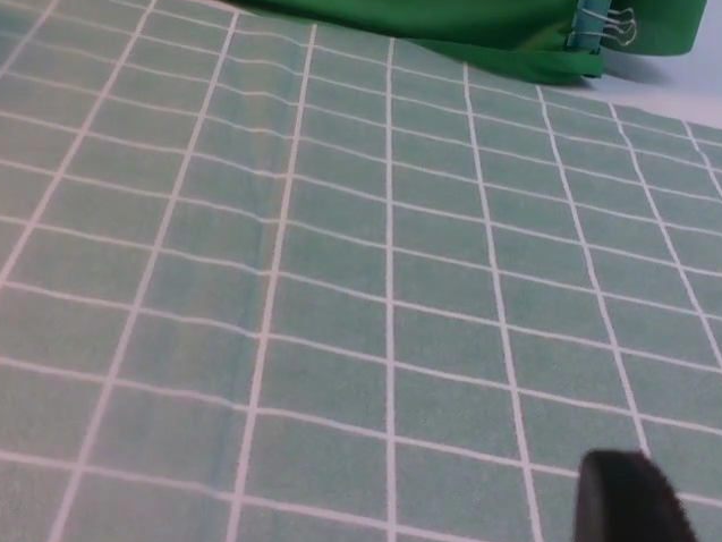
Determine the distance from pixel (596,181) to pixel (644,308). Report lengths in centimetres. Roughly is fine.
11 centimetres.
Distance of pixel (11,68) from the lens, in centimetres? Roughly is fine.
50 centimetres.
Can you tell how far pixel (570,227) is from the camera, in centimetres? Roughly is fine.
51 centimetres.
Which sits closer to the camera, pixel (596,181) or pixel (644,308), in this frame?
Pixel (644,308).
